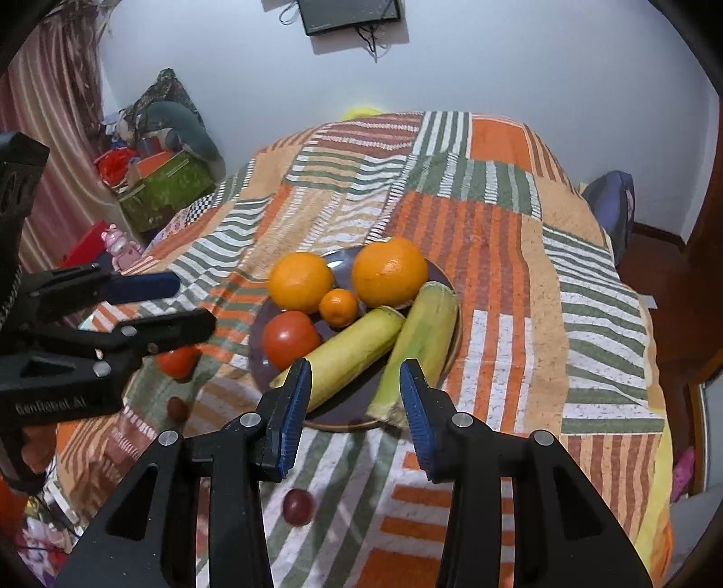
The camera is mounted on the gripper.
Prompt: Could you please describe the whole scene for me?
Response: A dark round plate holding orange and red fruit and two pale green, husk-like pieces sits on a bed with a striped patchwork bedspread, and a few more small round items lie on the bedspread nearby. Black gripper fingers with blue tips reach in from the bottom and left edges. Behind the bed are a pale wall, a curtain and a pile of belongings on the left, and a dark blue bag on the right.

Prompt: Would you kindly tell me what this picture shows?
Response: It shows black grippers with blue tips around a plate of fruit and pale green, husk-like pieces on a bed covered with a striped patchwork bedspread.

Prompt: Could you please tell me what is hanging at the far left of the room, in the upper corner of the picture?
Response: It is a pinkish-brown curtain.

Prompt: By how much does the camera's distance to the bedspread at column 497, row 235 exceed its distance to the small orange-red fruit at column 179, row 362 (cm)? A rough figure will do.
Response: 6

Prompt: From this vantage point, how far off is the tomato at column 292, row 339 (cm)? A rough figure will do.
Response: 21

